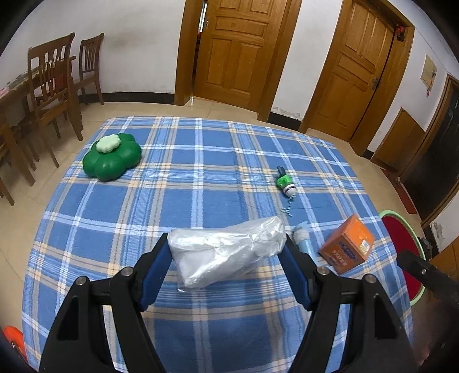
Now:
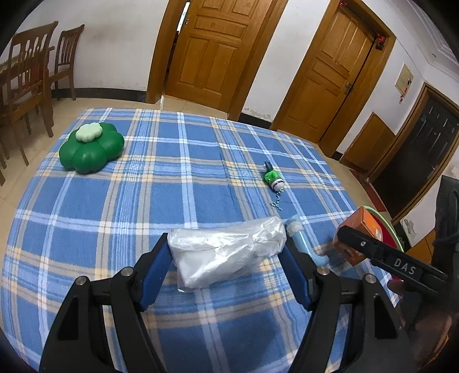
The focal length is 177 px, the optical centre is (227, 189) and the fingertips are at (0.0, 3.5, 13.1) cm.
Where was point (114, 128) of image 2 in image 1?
[133, 138]
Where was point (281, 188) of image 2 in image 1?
[293, 194]
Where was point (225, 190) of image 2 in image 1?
[234, 196]
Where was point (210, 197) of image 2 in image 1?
[219, 203]
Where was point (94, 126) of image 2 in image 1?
[113, 137]
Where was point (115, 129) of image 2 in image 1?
[133, 139]
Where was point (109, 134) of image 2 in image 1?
[127, 144]
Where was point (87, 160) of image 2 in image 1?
[107, 169]
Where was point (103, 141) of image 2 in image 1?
[121, 151]
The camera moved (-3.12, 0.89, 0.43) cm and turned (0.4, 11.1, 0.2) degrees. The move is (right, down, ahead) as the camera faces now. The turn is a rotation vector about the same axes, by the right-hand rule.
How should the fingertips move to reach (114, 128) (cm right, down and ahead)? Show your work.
Same point in image 1: (133, 138)
Lens distortion: too large to triangulate
Estimated depth ~ 20.6 cm
Right of the camera ~ -16.3 cm
Down from the camera ~ -8.9 cm
From the fingertips = (right, down, depth) - fingertips = (-16.3, -8.9, 20.6) - (0.0, 3.5, 13.1) = (-16.3, -12.4, 7.5) cm
Between the fingers? no
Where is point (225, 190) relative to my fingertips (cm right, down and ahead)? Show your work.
Same point in image 1: (234, 196)
Lens distortion: small
With the camera's turn undone = (234, 196) rotated by (-0.4, -11.1, -0.2) degrees = (200, 197)
Shift in x = 200 - 225 = -25 px
Pixels from centre = 200 - 227 = -27 px
Depth = (focal length * move right - pixels from centre * move ahead) / shift = (177 * (-3.12) - (-27) * 0.43) / (-25) = (-552.24 - (-11.61)) / (-25) = -540.63 / (-25) = 21.6 cm
Right of the camera = (x - centre x) * depth / focal length = (225 - 227) * 21.6 / 177 = -0.2 cm
Down from the camera = (y - centre y) * depth / focal length = (190 - 189) * 21.6 / 177 = 0.1 cm
From the fingertips = (right, down, depth) - fingertips = (-0.2, 0.1, 21.6) - (0.0, 3.5, 13.1) = (-0.2, -3.4, 8.5) cm
Between the fingers? no
